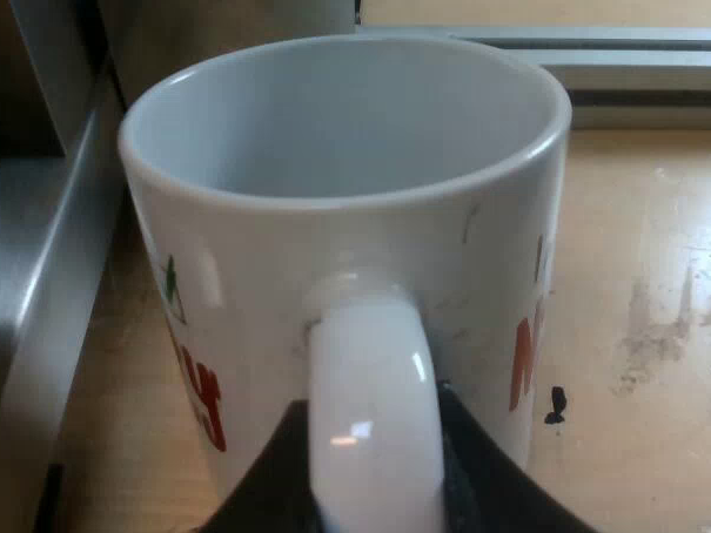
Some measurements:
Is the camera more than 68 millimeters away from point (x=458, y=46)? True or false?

True.

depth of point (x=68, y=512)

187 millimeters.

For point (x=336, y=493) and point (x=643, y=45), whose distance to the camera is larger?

Point (x=643, y=45).

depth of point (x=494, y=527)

71 millimeters.

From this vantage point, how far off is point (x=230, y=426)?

134 millimeters.

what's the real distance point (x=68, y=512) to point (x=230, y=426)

80 millimeters.

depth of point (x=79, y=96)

213 millimeters.

